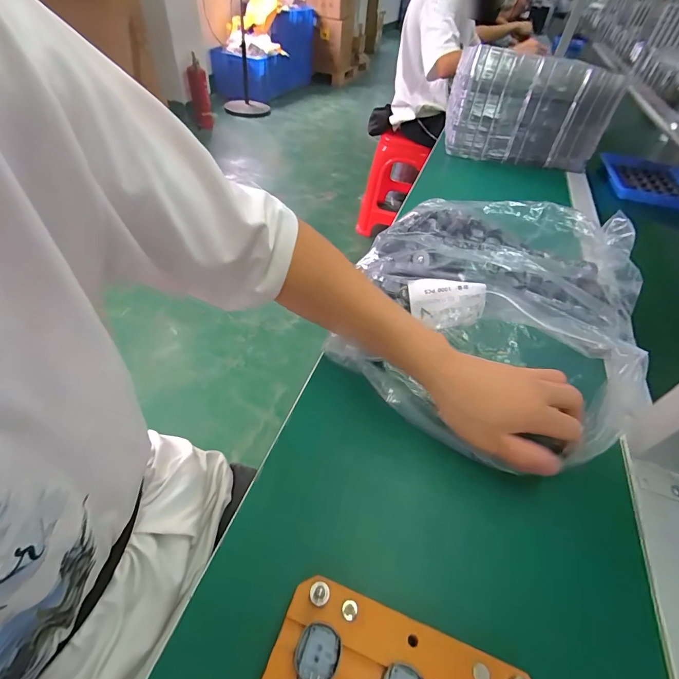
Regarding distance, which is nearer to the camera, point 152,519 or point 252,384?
point 152,519

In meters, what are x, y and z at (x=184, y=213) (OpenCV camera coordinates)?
(-0.105, -0.085, 0.242)

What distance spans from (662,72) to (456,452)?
2335 millimetres

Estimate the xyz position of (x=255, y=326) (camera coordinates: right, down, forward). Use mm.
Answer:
(-314, -47, 1322)

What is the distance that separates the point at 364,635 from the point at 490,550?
0.112 m

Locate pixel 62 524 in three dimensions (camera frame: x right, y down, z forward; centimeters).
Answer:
(-17.8, 11.9, 22.9)

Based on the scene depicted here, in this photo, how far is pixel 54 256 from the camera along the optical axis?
0.179 m

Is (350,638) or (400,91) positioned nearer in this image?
(350,638)

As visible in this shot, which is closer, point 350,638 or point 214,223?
point 350,638

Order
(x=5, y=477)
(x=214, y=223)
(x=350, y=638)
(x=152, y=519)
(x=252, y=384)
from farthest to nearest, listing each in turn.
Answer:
(x=252, y=384) > (x=152, y=519) > (x=214, y=223) > (x=350, y=638) > (x=5, y=477)

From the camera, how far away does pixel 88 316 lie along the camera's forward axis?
0.681 feet

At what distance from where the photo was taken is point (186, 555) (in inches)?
13.31

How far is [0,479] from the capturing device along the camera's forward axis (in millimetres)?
183

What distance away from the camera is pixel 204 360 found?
1233mm

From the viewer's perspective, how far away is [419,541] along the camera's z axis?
0.867ft

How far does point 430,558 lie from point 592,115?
0.838 metres

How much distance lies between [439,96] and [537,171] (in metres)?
0.772

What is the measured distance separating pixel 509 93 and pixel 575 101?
0.390 feet

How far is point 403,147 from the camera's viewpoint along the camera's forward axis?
4.890 feet

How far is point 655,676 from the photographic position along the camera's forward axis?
21.4cm

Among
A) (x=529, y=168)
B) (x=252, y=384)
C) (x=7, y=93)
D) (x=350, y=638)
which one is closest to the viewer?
(x=7, y=93)

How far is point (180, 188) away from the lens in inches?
9.34

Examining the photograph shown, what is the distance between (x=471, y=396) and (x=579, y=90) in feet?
2.285
